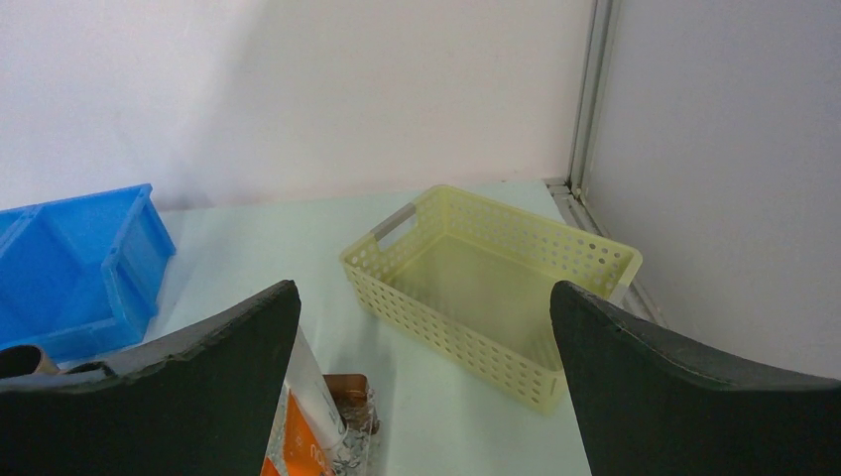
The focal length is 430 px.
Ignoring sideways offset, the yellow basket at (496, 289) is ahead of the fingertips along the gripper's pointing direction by 21.7cm.
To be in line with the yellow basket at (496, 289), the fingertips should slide 9.3cm to the right.
